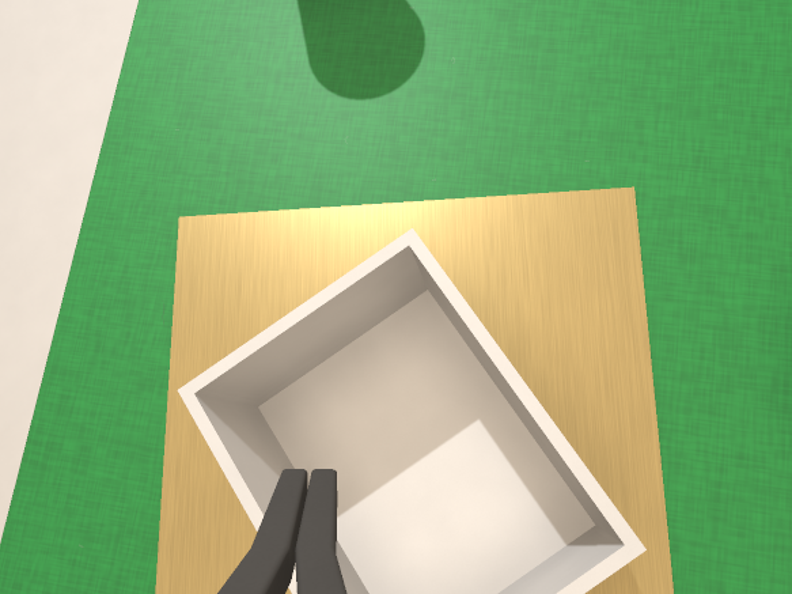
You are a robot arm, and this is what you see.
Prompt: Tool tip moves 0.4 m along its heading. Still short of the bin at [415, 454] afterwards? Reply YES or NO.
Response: NO

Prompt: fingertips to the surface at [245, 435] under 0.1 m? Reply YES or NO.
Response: NO

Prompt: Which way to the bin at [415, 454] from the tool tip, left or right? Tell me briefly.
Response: Should be right.

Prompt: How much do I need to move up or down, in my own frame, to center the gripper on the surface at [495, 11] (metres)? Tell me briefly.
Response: Approximately 0.136 m up.

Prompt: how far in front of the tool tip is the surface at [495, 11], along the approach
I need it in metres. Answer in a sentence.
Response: It's 0.335 m.

